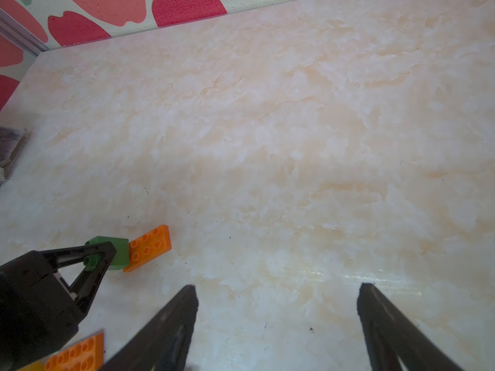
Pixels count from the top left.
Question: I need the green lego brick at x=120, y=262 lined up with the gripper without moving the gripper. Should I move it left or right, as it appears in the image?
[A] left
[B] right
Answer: B

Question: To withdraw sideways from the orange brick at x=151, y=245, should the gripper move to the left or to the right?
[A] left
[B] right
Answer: B

